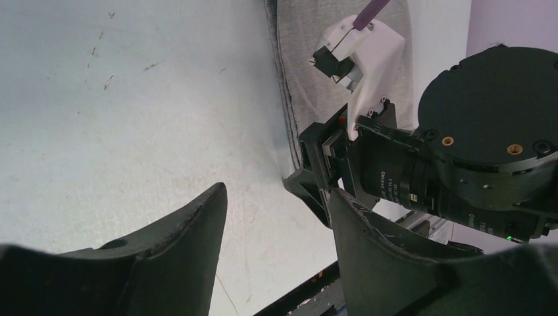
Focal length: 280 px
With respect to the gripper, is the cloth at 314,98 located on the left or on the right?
right
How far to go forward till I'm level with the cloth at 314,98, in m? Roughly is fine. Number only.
0.18
